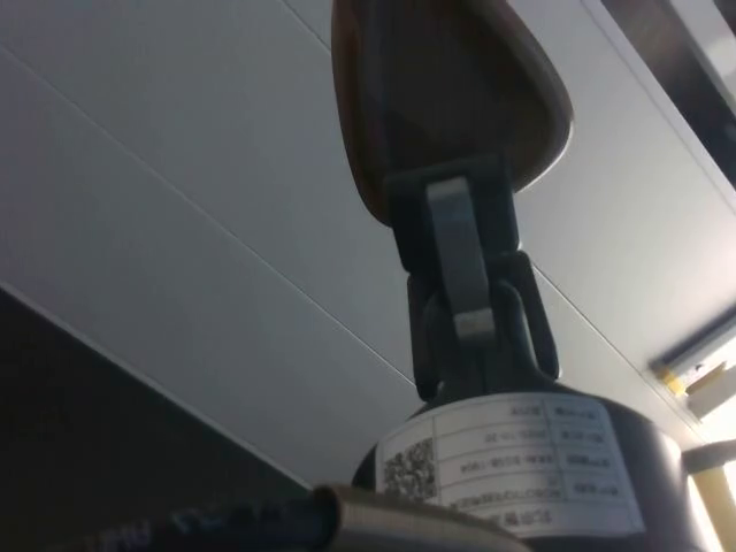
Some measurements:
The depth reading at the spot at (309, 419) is 6 feet.
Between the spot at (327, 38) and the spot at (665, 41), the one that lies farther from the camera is the spot at (665, 41).
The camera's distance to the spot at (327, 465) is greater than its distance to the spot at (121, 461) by 1 foot.
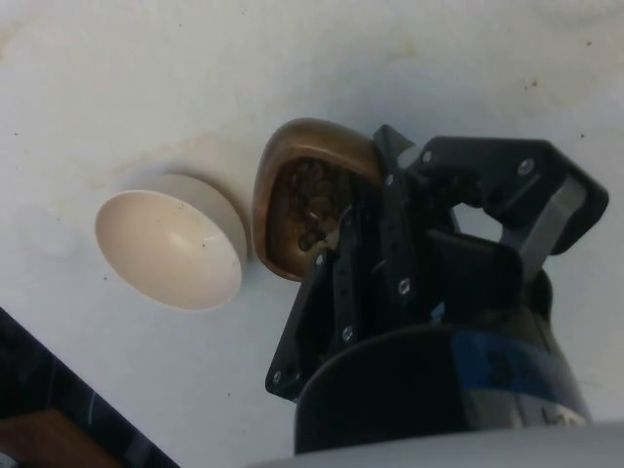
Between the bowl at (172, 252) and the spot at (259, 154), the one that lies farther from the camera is the bowl at (172, 252).
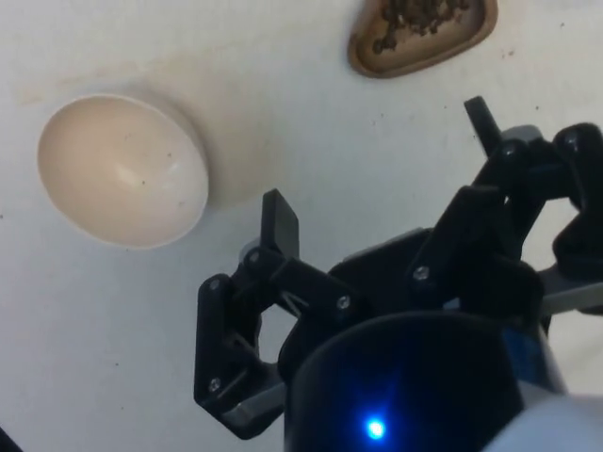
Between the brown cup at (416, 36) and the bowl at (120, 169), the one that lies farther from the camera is the bowl.
